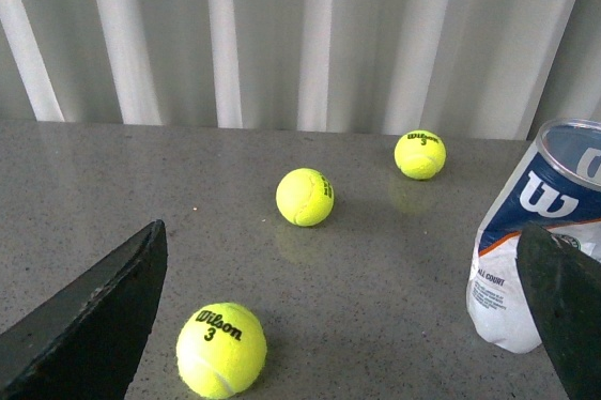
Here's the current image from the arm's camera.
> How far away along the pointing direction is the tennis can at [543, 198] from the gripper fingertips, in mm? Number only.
156
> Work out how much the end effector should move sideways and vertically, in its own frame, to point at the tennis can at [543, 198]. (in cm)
right by 15.8 and down by 10.4
